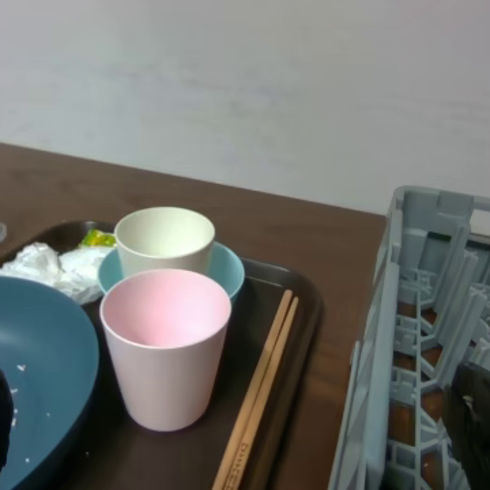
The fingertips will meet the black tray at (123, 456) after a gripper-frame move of 5.9 cm left, 15.7 cm down and 11.6 cm forward.
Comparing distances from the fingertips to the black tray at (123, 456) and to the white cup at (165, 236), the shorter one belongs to the black tray.
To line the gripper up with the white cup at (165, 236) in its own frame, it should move 4.6 cm left and 7.2 cm down.
